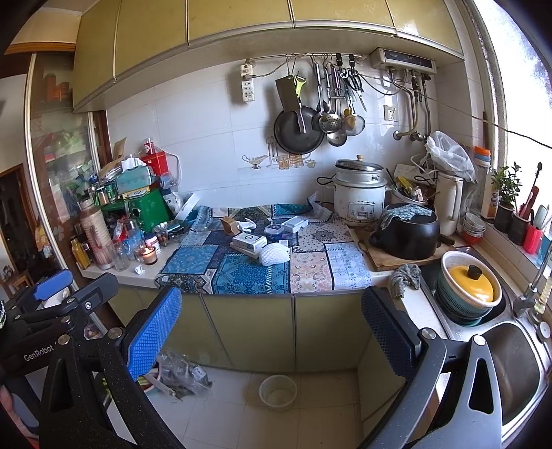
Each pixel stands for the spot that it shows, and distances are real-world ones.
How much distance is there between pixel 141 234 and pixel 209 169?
49.4 cm

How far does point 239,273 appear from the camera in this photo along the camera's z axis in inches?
27.46

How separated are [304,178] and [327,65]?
585 millimetres

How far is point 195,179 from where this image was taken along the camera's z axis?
110.4 centimetres

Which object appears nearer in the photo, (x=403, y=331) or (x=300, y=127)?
(x=403, y=331)

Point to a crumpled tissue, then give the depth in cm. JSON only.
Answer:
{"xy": [247, 225], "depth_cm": 96.7}

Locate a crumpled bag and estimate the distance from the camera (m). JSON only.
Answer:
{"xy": [179, 373], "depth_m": 0.848}

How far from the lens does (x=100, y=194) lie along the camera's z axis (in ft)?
2.808

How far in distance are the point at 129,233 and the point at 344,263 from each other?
85.9 cm

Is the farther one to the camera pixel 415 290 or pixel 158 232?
pixel 158 232

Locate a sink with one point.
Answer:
(511, 366)

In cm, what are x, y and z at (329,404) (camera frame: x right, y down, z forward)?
(29.9, 88.6, 76.0)

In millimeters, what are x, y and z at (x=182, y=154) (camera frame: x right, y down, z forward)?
(-482, -405, 1047)

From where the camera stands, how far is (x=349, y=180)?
80.9 centimetres

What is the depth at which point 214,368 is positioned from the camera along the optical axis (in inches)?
41.29

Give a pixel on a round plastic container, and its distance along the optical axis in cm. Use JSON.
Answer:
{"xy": [278, 392], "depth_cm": 84.1}

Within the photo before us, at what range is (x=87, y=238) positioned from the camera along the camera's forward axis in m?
0.751

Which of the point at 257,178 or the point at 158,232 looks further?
the point at 257,178

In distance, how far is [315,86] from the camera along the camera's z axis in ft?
2.692

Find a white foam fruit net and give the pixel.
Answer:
[274, 253]

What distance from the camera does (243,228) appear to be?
94.3cm

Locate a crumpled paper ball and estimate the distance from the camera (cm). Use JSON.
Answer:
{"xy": [140, 269], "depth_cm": 72.7}

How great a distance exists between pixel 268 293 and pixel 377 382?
56.9cm
